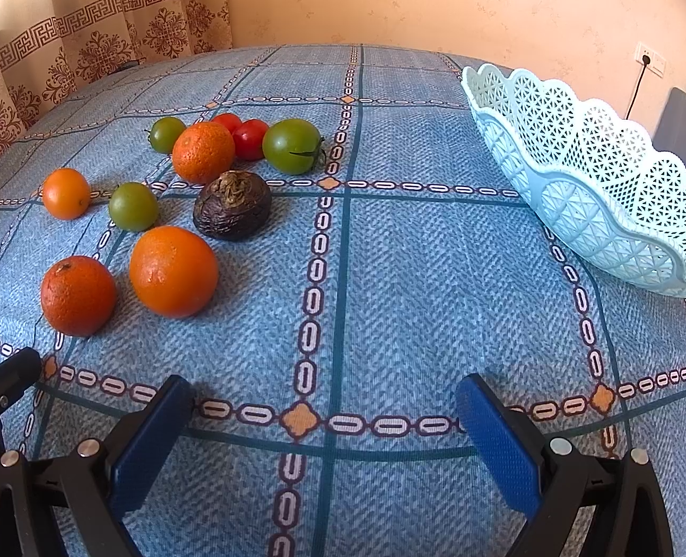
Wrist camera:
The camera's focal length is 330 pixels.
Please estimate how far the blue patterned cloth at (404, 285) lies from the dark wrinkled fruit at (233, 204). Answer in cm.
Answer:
8.4 centimetres
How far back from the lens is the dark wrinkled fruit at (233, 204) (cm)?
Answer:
14.0 centimetres
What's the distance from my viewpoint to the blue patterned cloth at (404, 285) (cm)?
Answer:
13.7 centimetres
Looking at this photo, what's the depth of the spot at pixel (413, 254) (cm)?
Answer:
14.8 centimetres
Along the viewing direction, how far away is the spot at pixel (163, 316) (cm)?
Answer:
12.4 centimetres
